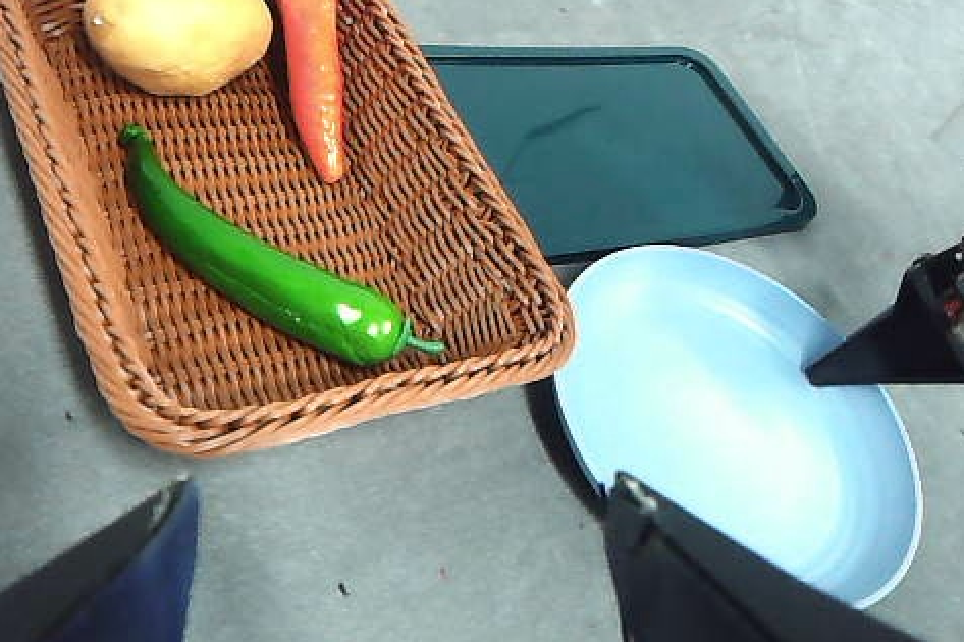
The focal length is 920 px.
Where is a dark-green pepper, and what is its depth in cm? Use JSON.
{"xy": [272, 272], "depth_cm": 37.1}
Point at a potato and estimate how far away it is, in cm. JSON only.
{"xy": [176, 23], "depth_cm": 40.1}
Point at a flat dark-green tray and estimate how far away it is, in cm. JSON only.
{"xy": [612, 145], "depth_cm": 56.5}
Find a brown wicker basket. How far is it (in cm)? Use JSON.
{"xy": [351, 412], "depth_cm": 32.4}
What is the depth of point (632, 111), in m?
0.593
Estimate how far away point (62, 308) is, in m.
0.375
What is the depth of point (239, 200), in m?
0.425
